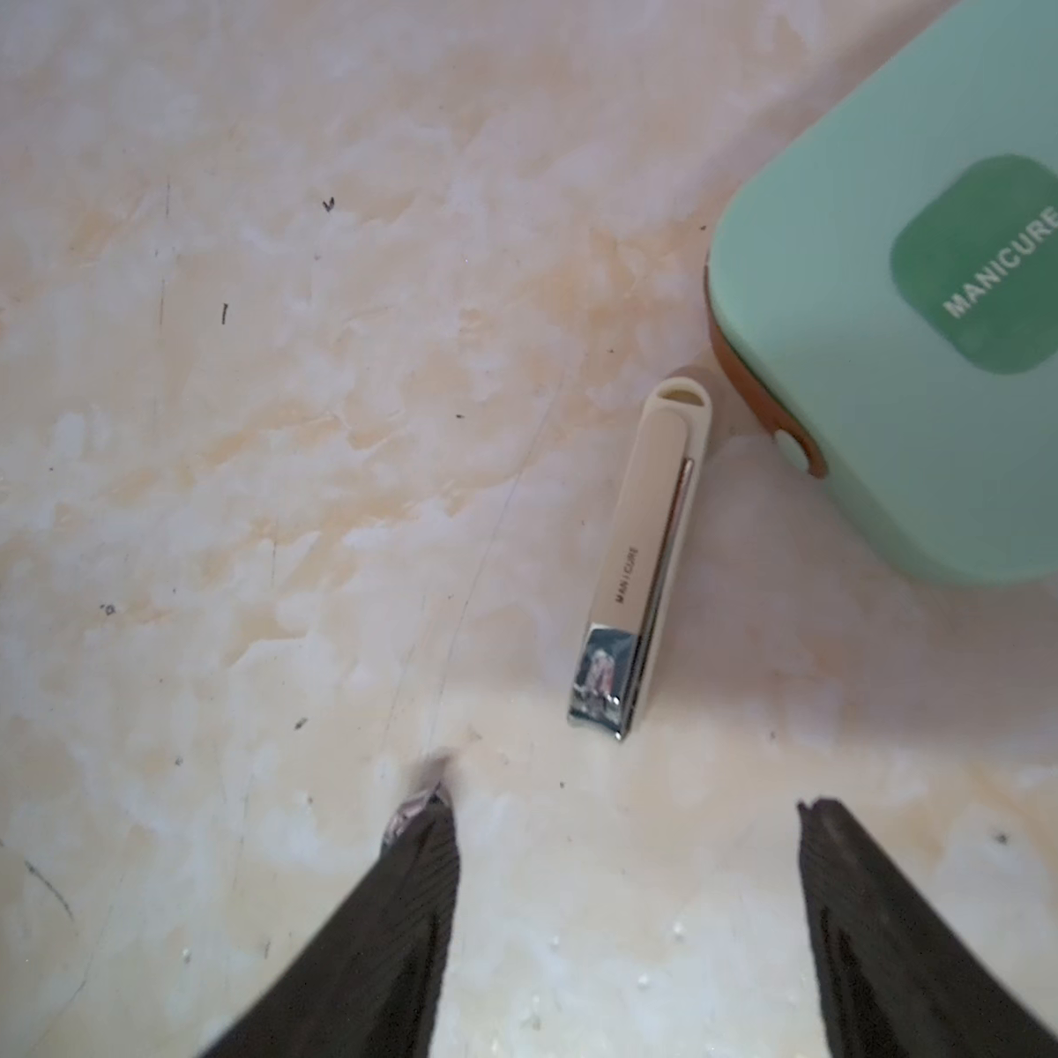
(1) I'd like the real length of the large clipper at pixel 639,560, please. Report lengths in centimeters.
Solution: approx. 9.1 centimeters
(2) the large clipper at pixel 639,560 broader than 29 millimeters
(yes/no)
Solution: no
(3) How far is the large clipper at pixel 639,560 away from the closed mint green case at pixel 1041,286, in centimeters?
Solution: approx. 10.8 centimeters
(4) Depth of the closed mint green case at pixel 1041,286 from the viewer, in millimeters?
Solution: approx. 131 millimeters
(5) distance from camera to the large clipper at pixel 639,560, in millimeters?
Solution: approx. 157 millimeters
